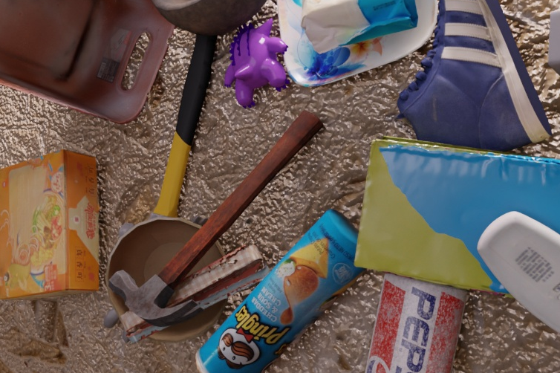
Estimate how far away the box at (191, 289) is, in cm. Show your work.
Endpoints: (122, 334), (263, 256)
Real span ≈ 18.5 cm
Span in the image = √((263 − 122)² + (334 − 256)²) = 161 px
Focal length ≈ 680 px
Distance = focal length × real span / span in the image = 680 × 18.5 / 161 = 78.1 cm
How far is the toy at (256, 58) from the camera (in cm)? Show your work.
Endpoints: (251, 23), (251, 107)
Real span ≈ 10.1 cm
Span in the image = 107 − 23 = 84 px
Distance = focal length × real span / span in the image = 680 × 10.1 / 84 = 81.8 cm
